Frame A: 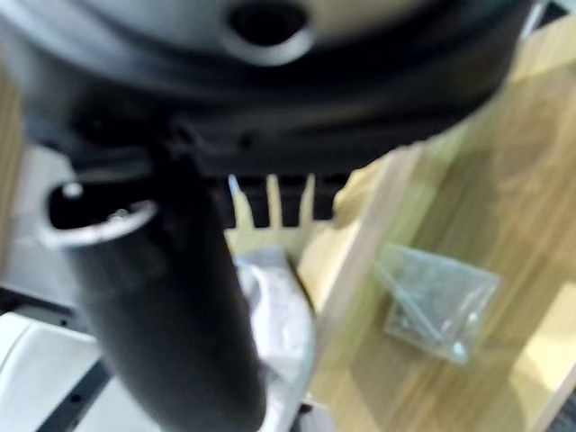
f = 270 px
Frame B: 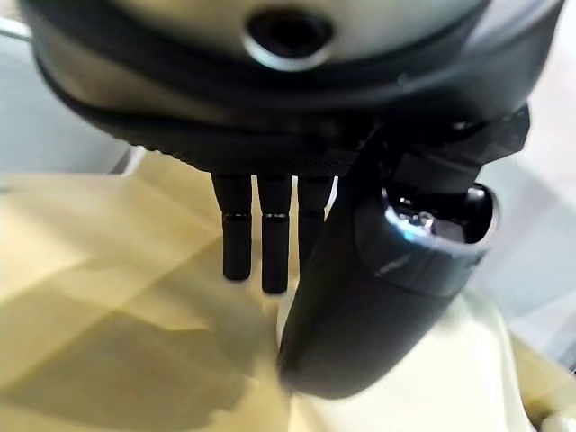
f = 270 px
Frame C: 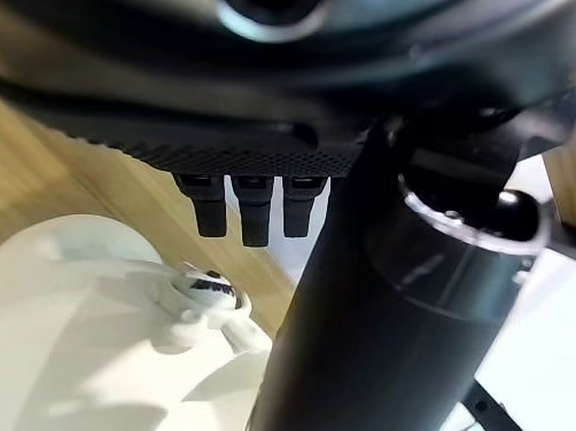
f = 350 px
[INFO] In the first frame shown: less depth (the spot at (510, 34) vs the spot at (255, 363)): The spot at (510, 34)
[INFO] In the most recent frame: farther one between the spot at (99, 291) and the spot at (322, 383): The spot at (99, 291)
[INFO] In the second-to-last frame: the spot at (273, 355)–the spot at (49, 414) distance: 8.2 centimetres
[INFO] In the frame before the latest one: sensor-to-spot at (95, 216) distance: 16.5 centimetres
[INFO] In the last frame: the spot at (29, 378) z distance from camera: 12.9 centimetres
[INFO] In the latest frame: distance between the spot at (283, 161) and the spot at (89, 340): 12.1 centimetres
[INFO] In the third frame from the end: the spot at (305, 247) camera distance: 17.6 centimetres
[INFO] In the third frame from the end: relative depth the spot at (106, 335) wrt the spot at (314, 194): -6.7 centimetres
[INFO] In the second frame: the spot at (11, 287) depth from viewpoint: 10.8 centimetres
